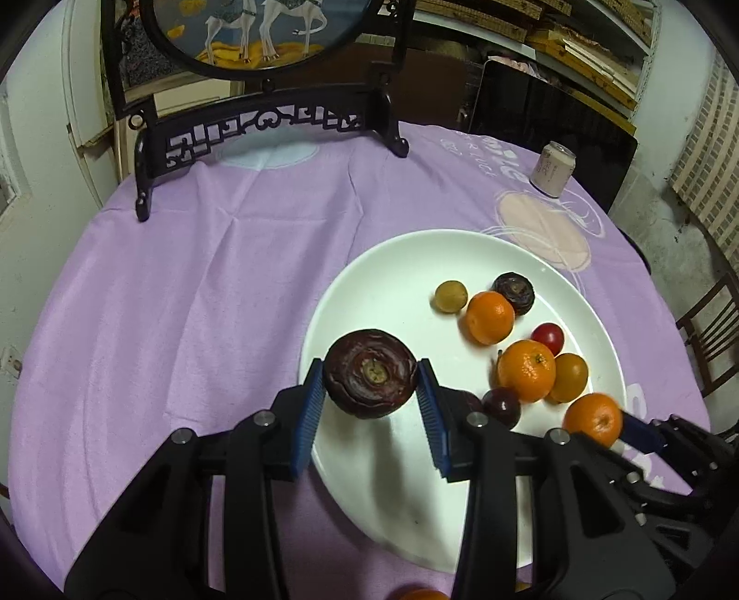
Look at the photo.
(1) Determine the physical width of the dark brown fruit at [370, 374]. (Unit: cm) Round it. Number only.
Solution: 4
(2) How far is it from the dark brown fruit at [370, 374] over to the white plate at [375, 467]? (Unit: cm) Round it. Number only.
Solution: 7
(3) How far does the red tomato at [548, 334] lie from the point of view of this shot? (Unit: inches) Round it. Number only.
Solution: 7
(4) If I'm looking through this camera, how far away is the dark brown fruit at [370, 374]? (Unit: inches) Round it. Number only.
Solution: 4
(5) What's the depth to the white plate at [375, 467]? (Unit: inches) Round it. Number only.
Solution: 5
